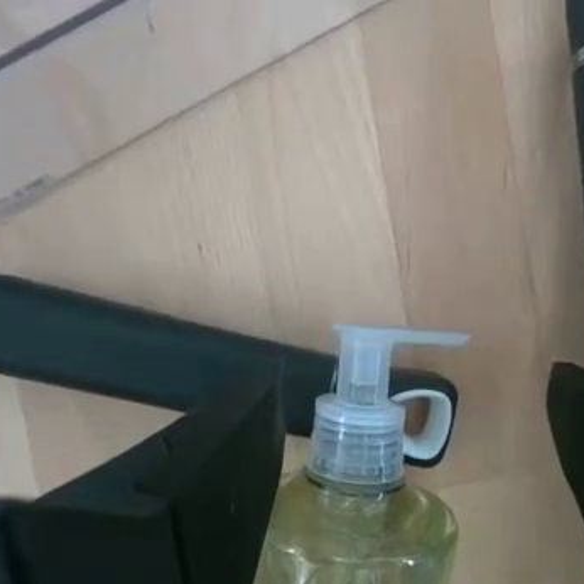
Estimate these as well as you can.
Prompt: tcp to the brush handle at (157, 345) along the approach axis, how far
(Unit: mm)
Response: Around 56 millimeters

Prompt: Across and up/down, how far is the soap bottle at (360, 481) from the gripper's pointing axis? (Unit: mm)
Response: 10 millimeters left and 36 millimeters down

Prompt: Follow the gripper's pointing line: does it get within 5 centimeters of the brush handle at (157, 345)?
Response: No

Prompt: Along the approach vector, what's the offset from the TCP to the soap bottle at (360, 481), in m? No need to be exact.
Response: Around 0.02 meters

